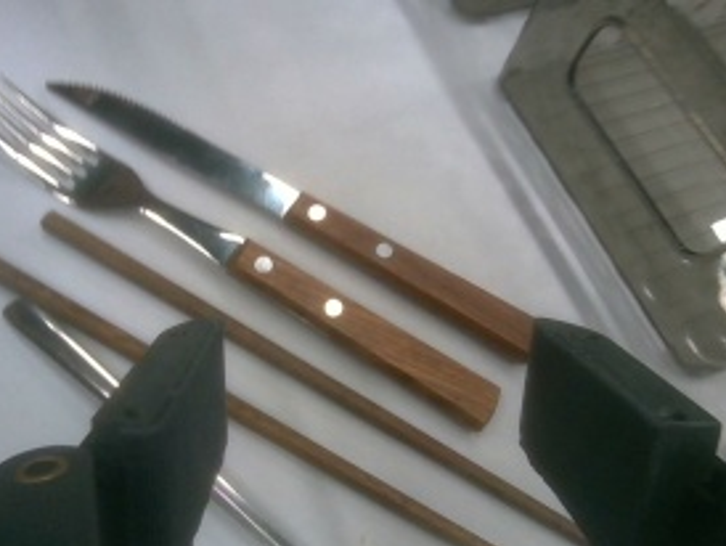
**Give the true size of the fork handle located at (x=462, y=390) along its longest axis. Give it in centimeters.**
about 9.8 cm

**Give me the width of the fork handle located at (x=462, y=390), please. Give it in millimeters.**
about 14 mm

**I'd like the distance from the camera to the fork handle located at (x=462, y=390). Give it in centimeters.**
about 18.3 cm

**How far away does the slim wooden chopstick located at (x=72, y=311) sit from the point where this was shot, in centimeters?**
about 18.6 cm

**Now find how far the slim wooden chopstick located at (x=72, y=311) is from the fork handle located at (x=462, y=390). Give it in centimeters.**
about 12.8 cm

